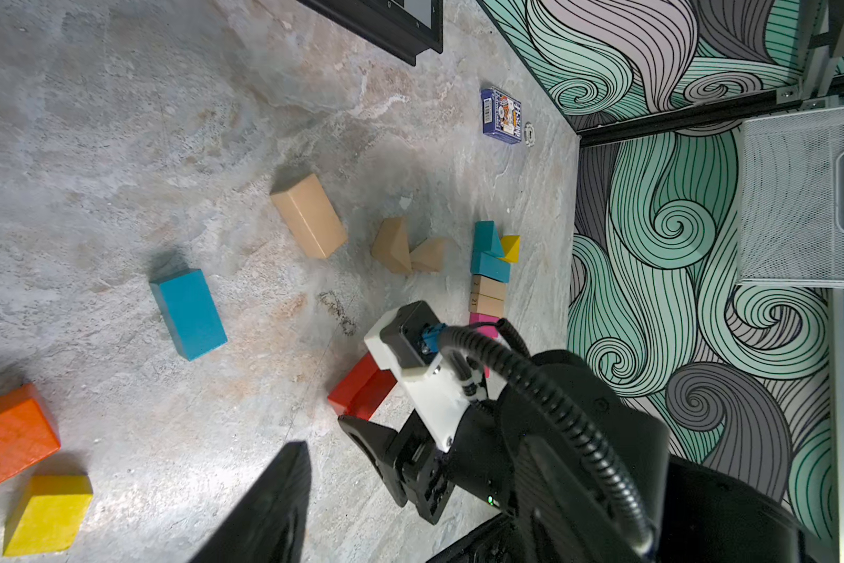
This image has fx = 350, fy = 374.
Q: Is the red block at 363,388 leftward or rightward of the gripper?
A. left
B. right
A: A. left
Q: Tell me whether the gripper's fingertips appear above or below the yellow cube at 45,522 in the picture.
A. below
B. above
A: B. above
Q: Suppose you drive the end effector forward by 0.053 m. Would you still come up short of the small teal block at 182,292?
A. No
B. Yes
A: B. Yes
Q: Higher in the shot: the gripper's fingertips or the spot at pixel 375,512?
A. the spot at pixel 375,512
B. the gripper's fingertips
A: B. the gripper's fingertips
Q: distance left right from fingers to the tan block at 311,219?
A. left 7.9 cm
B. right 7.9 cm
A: A. left 7.9 cm
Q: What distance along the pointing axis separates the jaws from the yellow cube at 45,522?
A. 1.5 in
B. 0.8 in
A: A. 1.5 in
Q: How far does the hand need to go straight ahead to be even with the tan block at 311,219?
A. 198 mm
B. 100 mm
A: A. 198 mm
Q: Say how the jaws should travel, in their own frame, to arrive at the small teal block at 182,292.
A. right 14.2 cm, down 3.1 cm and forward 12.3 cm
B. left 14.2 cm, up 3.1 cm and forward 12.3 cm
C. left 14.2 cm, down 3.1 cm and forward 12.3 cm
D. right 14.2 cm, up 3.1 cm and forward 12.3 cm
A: C. left 14.2 cm, down 3.1 cm and forward 12.3 cm
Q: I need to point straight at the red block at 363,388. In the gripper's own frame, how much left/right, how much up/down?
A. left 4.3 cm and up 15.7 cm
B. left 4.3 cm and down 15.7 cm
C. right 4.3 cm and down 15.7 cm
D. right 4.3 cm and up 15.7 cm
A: B. left 4.3 cm and down 15.7 cm
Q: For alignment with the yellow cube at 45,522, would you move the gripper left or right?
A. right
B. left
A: B. left
